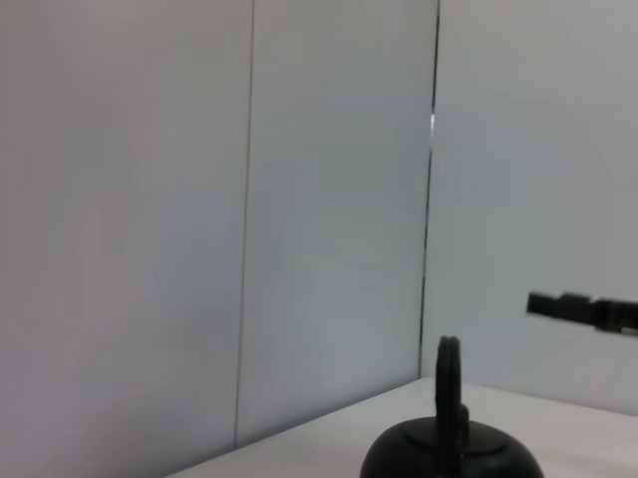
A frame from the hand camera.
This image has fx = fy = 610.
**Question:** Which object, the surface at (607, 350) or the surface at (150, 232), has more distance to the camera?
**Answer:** The surface at (607, 350).

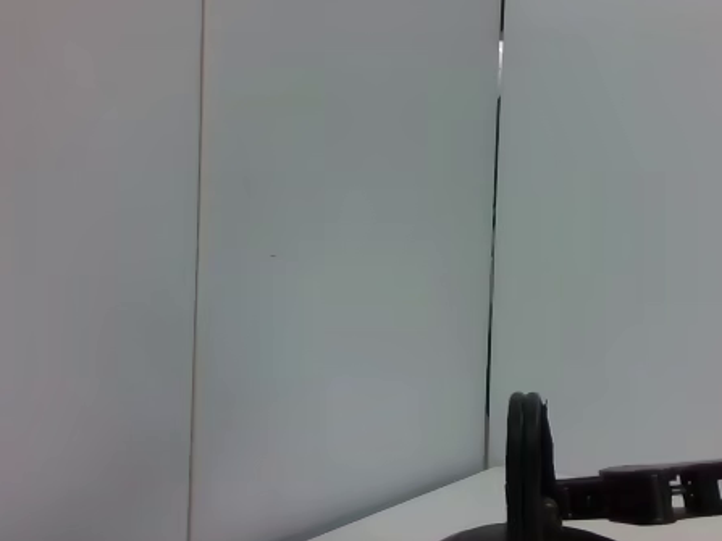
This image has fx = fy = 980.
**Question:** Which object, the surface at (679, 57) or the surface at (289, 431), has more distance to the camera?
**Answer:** The surface at (679, 57).

